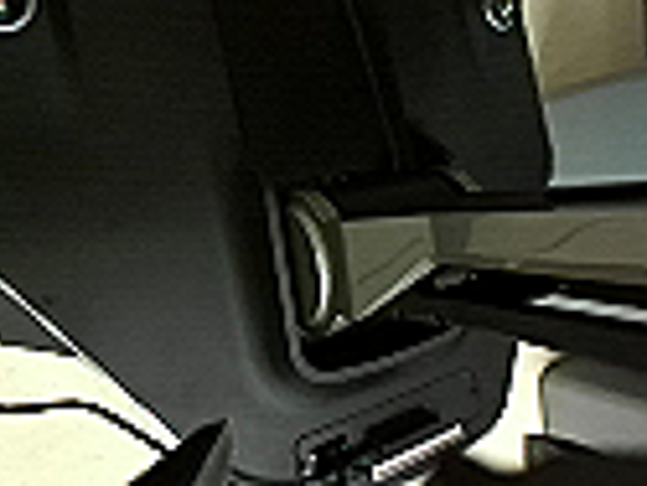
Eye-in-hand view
Tell me the distance from the viewpoint to pixel (473, 385).
Options: 1071 millimetres | 527 millimetres | 127 millimetres | 259 millimetres
Answer:
527 millimetres
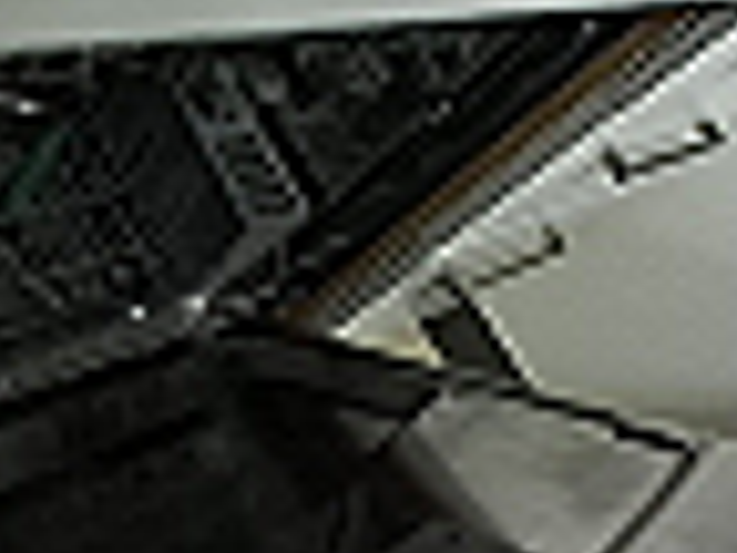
Tell me the distance from the viewpoint to pixel (629, 496).
Options: 332 millimetres | 1305 millimetres | 167 millimetres | 658 millimetres
Answer:
658 millimetres
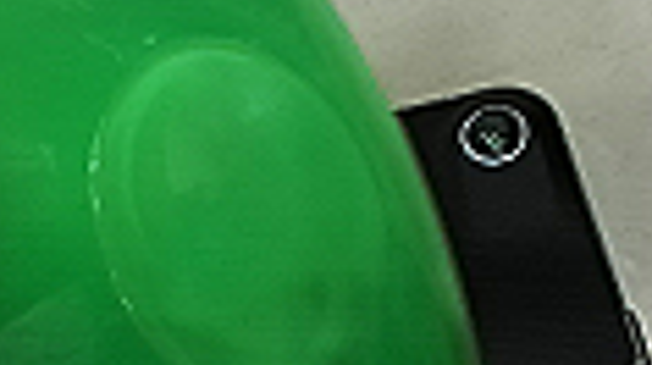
Tell me the distance from the viewpoint to pixel (256, 146).
Options: 303 millimetres | 169 millimetres | 95 millimetres | 543 millimetres
Answer:
169 millimetres
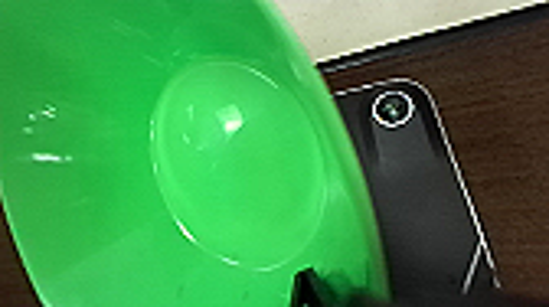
Tell me the distance from the viewpoint to pixel (93, 119).
Options: 346 millimetres | 170 millimetres
Answer:
170 millimetres
